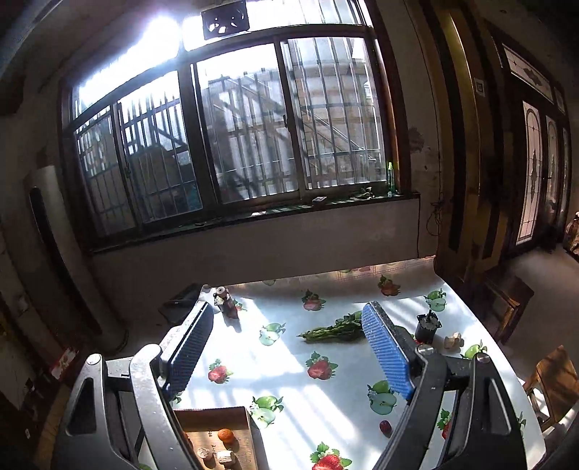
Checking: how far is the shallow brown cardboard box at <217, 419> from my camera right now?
About 367 mm
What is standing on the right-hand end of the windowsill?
A green bottle
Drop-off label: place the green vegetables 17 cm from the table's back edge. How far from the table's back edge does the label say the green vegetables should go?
The label says they should go 17 cm from the back edge.
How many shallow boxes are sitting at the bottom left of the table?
One
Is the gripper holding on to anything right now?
No, it's empty
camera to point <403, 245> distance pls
About 1416 mm
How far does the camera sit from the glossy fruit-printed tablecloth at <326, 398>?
About 402 mm
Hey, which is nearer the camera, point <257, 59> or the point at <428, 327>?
The point at <428, 327>
